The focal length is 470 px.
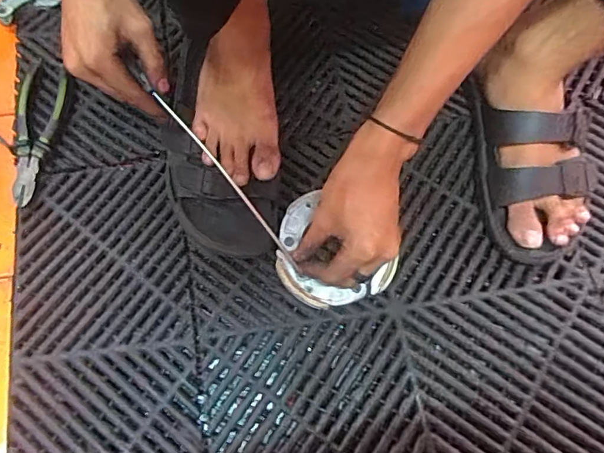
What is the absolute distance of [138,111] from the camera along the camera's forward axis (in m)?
0.540

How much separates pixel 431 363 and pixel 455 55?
29.4cm

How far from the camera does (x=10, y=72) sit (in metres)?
0.608

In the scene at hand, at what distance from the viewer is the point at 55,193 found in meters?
0.491

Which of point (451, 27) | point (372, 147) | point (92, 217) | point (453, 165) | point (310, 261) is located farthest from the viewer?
point (453, 165)

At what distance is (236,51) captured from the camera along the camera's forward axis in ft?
1.553

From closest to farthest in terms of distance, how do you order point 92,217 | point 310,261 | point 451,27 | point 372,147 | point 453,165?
point 451,27
point 372,147
point 310,261
point 92,217
point 453,165

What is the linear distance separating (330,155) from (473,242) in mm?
178

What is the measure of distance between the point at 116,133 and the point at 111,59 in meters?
0.166

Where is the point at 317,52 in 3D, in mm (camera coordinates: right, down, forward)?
(17, -219, 580)

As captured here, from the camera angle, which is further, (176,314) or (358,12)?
(358,12)

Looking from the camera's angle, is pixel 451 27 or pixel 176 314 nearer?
pixel 451 27

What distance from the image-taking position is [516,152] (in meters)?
0.508

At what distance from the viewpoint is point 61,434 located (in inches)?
17.03

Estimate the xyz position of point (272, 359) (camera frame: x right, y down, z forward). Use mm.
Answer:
(-33, 132, 478)

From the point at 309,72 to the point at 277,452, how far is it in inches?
16.46

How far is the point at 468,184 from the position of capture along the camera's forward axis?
547mm

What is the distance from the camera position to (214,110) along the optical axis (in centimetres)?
49.2

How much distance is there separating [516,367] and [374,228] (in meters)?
0.222

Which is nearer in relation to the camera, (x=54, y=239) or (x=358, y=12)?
(x=54, y=239)

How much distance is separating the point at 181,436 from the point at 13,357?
0.182m

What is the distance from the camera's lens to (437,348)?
1.627 ft

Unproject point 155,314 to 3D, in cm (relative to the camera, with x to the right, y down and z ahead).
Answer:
(-15.3, 9.0, 47.4)
